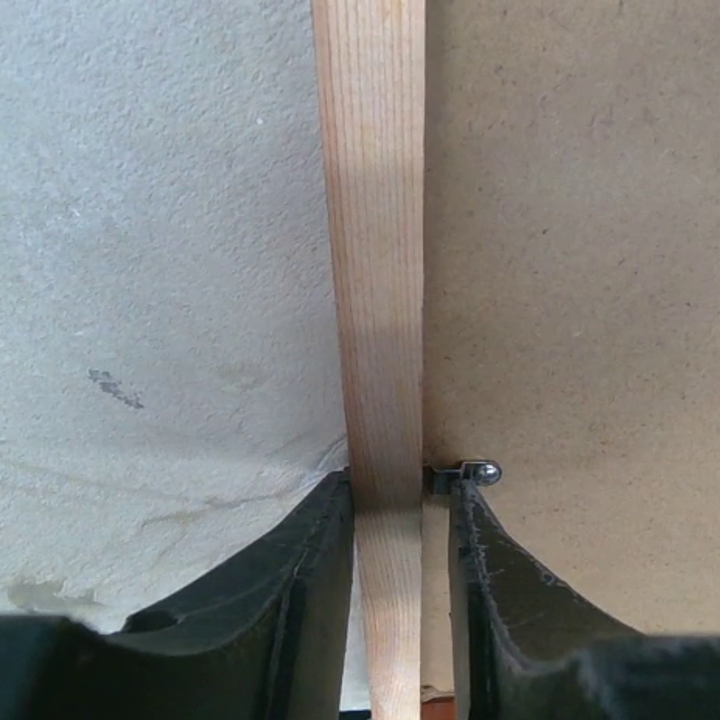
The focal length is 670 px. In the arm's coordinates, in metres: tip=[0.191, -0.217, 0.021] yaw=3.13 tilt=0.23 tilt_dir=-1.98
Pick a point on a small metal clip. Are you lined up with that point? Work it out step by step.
Small metal clip: pixel (436, 478)
Going straight down, the gripper lands at: (403, 488)
Gap right in the picture ≈ 0.007 m
Gap up in the picture ≈ 0.001 m
Picture right, in the arm's axes = (cos(yaw), sin(yaw)) = (cos(3.13), sin(3.13)) = (-1.000, 0.012)
Picture up, in the arm's axes = (-sin(yaw), cos(yaw)) = (-0.012, -1.000)
Move = gap right × picture right + gap up × picture up = 0.007 × (-1.000, 0.012) + 0.001 × (-0.012, -1.000) = (-0.007, -0.001) m
New position = tip + move = (0.191, -0.217) + (-0.007, -0.001) = (0.184, -0.218) m
Length of the move = √((-0.007)² + (-0.001)²) = 0.007 m
Lined up (within 0.02 m)? 0.007 < 0.02, so yes
